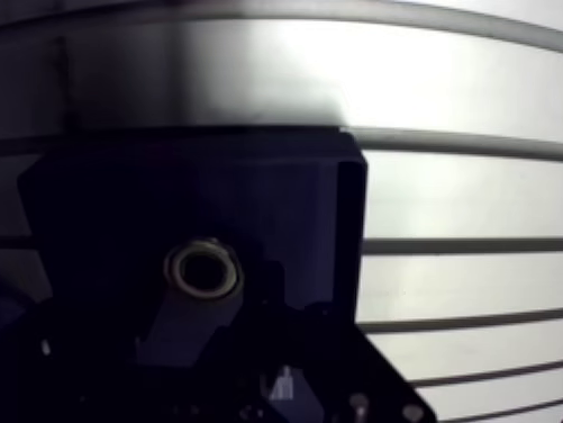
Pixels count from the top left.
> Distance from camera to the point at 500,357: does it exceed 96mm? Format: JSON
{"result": true}
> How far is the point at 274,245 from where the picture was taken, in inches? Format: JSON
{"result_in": 7.1}
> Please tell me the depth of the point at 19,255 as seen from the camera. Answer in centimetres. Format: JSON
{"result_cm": 19.0}
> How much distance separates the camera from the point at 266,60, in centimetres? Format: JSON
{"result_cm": 14.9}
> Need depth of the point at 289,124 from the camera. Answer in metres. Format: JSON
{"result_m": 0.161}
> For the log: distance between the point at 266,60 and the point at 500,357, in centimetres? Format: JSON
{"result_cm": 21.5}
